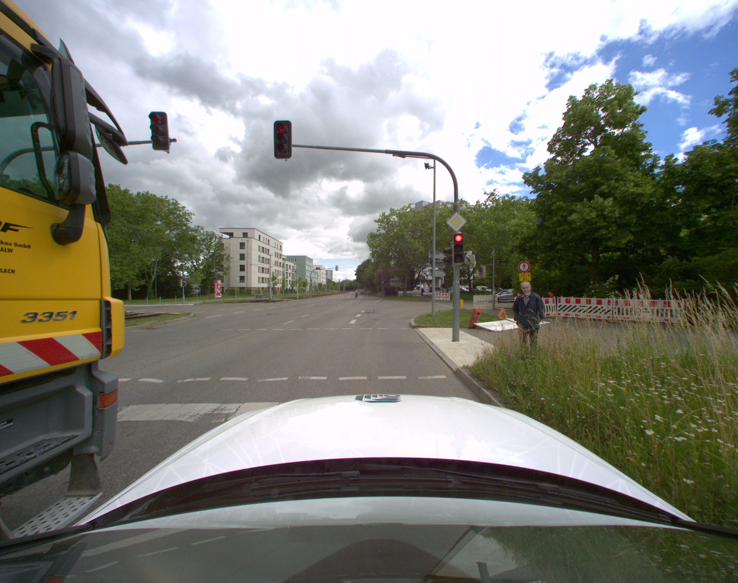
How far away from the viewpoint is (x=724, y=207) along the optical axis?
10.9 metres

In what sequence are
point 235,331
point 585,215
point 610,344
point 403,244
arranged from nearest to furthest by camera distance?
point 610,344, point 235,331, point 585,215, point 403,244

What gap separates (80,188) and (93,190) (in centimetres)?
10

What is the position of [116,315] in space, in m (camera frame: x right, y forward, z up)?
(-1.67, 1.79, -0.16)

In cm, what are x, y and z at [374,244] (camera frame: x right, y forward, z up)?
(1, 4122, 666)

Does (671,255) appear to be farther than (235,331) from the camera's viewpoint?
Yes

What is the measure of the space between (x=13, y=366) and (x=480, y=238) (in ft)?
123

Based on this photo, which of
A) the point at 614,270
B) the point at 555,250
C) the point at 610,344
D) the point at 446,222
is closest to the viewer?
the point at 610,344

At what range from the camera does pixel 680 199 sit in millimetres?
11286

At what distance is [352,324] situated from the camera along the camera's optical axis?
12210 millimetres

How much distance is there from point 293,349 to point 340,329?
368 cm

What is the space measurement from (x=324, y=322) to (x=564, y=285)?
47.5 feet

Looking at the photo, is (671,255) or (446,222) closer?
(446,222)

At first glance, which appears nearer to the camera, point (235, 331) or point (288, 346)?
point (288, 346)

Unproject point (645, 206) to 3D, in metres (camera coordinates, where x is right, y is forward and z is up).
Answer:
(12.48, 12.68, 3.78)

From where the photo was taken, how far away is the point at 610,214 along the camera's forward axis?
12.1 meters

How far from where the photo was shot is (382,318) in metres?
14.4

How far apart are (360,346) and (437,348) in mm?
2078

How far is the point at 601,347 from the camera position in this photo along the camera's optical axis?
3634 mm

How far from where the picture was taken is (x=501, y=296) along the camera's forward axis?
3267 cm

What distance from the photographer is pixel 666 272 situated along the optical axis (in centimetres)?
1187

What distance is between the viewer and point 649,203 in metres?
12.7

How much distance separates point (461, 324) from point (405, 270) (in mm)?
43201
